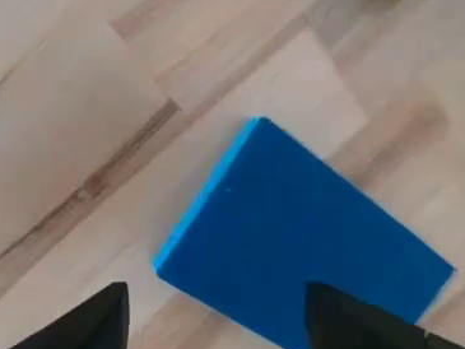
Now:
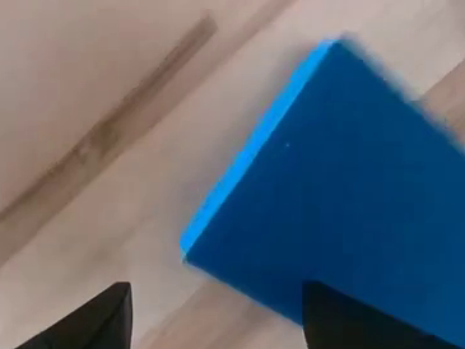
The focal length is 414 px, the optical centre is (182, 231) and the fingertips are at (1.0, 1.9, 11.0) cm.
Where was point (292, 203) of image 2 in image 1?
[234, 233]
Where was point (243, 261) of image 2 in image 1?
[200, 276]
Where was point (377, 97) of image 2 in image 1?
[295, 156]
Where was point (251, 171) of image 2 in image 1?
[207, 207]
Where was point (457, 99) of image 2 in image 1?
[357, 157]
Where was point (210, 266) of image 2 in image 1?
[178, 280]
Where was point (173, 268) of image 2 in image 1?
[148, 283]
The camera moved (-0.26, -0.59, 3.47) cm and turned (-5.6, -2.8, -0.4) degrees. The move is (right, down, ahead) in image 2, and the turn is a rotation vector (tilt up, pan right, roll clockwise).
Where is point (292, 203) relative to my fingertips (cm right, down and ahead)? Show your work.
Match in image 1: (234, 233)
Lens distortion: small
Corrected for the turn = (234, 233) rotated by (5.6, 2.8, 0.4) degrees = (255, 193)
Parallax in x = 255 − 292 = -37 px
Pixels from centre = 255 − 182 = 73 px
Depth = (focal length × move right − pixels from centre × move ahead) / parallax = (414 × (-0.26) − 73 × 3.47) / (-37) = (-107.64 − 253.31) / (-37) = -360.95 / (-37) = 9.8 cm
Right of the camera = (x − centre x) × depth / focal length = (292 − 182) × 9.8 / 414 = 2.6 cm
Down from the camera = (y − centre y) × depth / focal length = (203 − 231) × 9.8 / 414 = -0.7 cm
Offset = (right, down, depth) − fingertips = (2.6, -0.7, 9.8) − (1.0, 1.9, 11.0) = (1.6, -2.6, -1.2) cm
Is that point where the fingertips would close? no
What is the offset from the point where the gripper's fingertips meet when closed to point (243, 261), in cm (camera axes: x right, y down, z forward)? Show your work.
Match in image 1: (200, 276)
Lens distortion: small
Corrected for the turn = (200, 276) rotated by (5.6, 2.8, 0.4) degrees = (220, 236)
Parallax in y = 236 − 261 = -25 px
Pixels from centre = 236 − 231 = 5 px
Depth = (focal length × move down − pixels from centre × move ahead) / parallax = (414 × (-0.59) − 5 × 3.47) / (-25) = (-244.26 − 17.35) / (-25) = -261.61 / (-25) = 10.5 cm
Right of the camera = (x − centre x) × depth / focal length = (243 − 182) × 10.5 / 414 = 1.5 cm
Down from the camera = (y − centre y) × depth / focal length = (261 − 231) × 10.5 / 414 = 0.8 cm
Offset = (right, down, depth) − fingertips = (1.5, 0.8, 10.5) − (1.0, 1.9, 11.0) = (0.5, -1.1, -0.5) cm
Is that point where the fingertips would close? maybe
